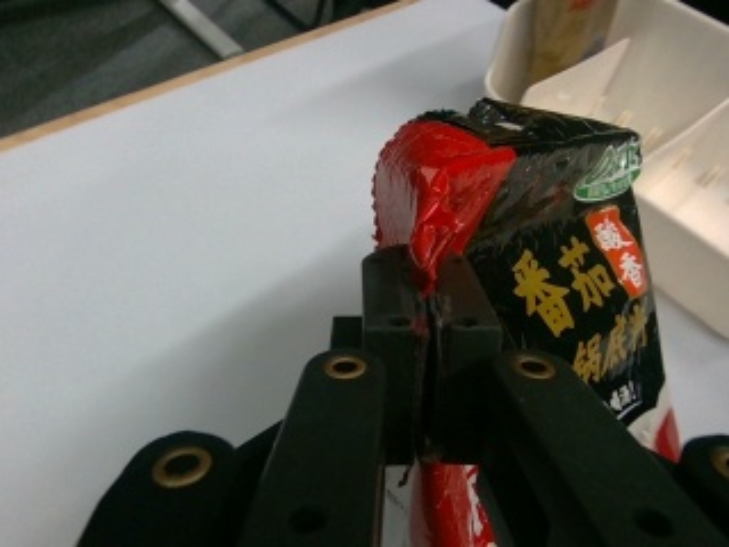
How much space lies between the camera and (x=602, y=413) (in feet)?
0.21

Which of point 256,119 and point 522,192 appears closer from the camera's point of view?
point 522,192

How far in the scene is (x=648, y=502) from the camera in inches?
1.93

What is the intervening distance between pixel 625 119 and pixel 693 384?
0.21 metres

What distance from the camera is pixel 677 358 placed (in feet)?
0.87

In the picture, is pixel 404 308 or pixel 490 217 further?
pixel 490 217

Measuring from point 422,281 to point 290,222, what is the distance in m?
0.20

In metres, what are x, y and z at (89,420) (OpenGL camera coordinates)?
(-0.115, -0.062, -0.206)

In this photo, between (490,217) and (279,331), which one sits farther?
(279,331)

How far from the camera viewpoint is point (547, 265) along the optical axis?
14.2cm

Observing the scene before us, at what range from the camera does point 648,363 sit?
0.16m

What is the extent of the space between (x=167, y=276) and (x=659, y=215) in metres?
0.26

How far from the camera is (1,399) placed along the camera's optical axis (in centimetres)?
20.5

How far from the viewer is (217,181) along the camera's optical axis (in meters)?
0.30

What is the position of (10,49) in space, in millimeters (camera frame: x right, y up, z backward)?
(-985, 624, -1364)

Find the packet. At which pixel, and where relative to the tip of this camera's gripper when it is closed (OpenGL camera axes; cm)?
[474, 203], offset (1.5, 2.3, 0.2)

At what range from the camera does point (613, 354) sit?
0.15 meters

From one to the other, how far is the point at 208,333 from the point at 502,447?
190mm
